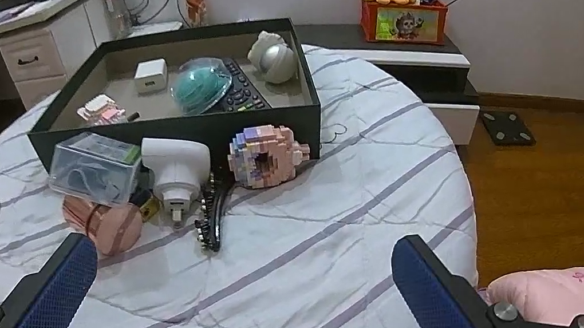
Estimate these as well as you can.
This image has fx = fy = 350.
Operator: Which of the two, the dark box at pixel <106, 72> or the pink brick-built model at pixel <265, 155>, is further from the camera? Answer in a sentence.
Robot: Of the two, the dark box at pixel <106, 72> and the pink brick-built model at pixel <265, 155>, the farther is the dark box.
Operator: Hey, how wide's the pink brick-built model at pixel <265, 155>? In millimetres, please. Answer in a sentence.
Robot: The estimated width of the pink brick-built model at pixel <265, 155> is 67 mm.
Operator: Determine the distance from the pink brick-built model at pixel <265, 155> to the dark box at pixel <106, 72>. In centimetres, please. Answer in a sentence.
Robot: As the crow flies, the pink brick-built model at pixel <265, 155> to the dark box at pixel <106, 72> is 32.6 cm.
